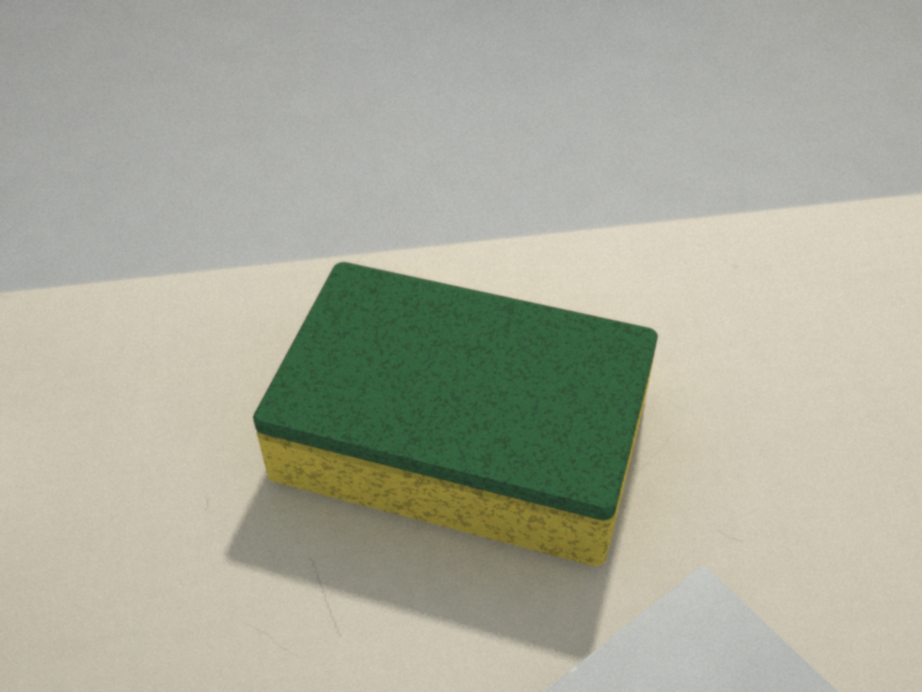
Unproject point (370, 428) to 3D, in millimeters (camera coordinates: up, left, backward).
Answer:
(-23, 25, -299)

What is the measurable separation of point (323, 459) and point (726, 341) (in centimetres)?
14.5

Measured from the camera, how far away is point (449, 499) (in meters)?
0.300

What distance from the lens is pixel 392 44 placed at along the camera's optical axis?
5.395 feet

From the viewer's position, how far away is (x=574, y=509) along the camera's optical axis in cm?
28.5

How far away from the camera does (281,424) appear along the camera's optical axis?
0.300 metres

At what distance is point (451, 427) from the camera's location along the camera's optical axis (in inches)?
11.76

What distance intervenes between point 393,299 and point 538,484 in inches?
3.14

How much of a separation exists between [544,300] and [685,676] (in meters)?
0.145

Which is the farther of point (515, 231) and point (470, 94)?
point (470, 94)

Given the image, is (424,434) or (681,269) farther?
(681,269)

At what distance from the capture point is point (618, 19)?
5.531 ft

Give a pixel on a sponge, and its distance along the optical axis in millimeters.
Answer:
(460, 410), 303 millimeters

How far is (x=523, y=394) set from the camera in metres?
0.306

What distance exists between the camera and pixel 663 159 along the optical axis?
1.462 meters

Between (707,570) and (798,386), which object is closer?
(707,570)

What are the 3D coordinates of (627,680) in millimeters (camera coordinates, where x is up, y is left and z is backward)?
(-85, -42, -271)

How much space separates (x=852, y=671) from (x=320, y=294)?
0.612 feet
